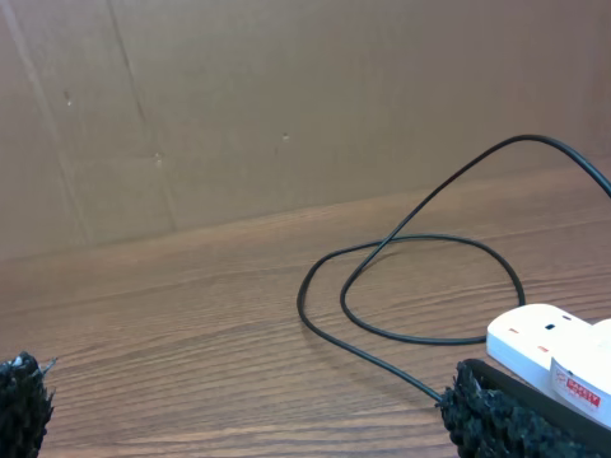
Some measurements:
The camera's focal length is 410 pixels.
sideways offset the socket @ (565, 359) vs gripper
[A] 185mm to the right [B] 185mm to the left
[A] 185mm to the right
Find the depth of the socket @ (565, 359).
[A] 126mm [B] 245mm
[B] 245mm
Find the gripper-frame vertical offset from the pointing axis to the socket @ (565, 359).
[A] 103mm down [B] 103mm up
[A] 103mm down
